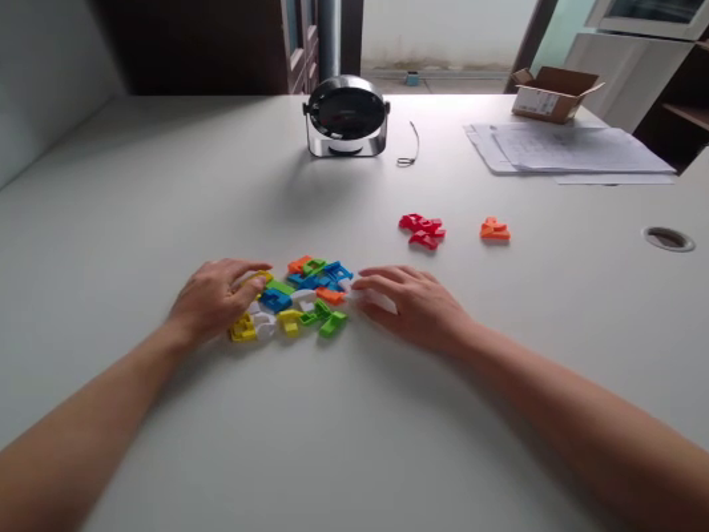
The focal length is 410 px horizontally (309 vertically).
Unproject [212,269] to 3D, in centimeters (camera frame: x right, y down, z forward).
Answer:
(-16.5, 0.4, 48.5)

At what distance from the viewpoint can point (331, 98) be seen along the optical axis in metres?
0.673

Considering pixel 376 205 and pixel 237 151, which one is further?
pixel 237 151

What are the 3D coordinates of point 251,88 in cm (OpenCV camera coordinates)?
(-26.9, -60.9, 98.5)

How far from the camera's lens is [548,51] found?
1940 millimetres

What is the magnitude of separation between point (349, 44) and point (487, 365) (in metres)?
1.954

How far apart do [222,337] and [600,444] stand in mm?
365

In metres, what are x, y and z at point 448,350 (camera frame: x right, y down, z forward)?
(0.090, 0.105, 0.428)

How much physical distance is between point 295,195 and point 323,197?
0.047 meters

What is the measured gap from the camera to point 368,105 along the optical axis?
0.667 m

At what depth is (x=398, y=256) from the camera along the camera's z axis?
1.899 ft

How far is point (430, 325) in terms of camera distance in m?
0.446

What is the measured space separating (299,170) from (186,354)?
454 millimetres

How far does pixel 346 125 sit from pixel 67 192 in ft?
1.536

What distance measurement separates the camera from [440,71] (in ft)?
8.976

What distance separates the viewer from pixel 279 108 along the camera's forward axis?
0.940 meters

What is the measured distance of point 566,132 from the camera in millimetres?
862

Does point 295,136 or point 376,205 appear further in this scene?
point 295,136

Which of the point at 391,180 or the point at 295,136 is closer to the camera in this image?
the point at 391,180

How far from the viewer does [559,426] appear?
14.65 inches

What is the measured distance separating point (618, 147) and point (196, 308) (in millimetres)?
872
